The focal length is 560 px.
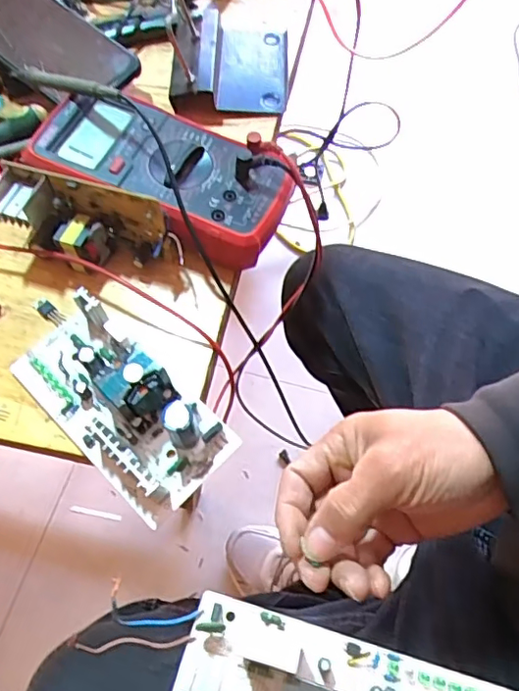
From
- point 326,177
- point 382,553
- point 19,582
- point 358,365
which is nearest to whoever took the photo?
point 382,553

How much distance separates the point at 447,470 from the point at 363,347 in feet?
0.89

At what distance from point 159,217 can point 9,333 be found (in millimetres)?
132

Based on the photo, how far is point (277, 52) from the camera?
1.630ft

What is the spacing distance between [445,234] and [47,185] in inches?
49.02

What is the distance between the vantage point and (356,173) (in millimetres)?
1271

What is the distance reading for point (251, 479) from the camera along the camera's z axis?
2.884ft

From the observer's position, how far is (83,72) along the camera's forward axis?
477mm

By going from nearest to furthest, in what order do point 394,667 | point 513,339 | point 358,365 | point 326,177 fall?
point 394,667
point 513,339
point 358,365
point 326,177

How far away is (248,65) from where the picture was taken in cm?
50.5

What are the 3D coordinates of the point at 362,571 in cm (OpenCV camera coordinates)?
(5.4, 12.0, 30.0)

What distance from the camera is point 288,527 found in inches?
12.47

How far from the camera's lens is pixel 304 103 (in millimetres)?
1097

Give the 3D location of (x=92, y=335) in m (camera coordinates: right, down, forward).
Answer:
(-0.112, -0.007, 0.376)

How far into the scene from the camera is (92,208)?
0.38 meters

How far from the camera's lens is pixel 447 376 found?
0.48 metres

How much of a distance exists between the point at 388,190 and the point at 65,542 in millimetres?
1065

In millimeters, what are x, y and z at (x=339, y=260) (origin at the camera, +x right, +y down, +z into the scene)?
(87, -92, 608)

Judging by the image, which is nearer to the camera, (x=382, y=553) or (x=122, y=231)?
(x=382, y=553)

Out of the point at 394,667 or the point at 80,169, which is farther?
the point at 80,169

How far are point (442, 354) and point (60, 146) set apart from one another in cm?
34.9

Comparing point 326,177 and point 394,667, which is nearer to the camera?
point 394,667

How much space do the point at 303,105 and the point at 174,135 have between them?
0.79 metres
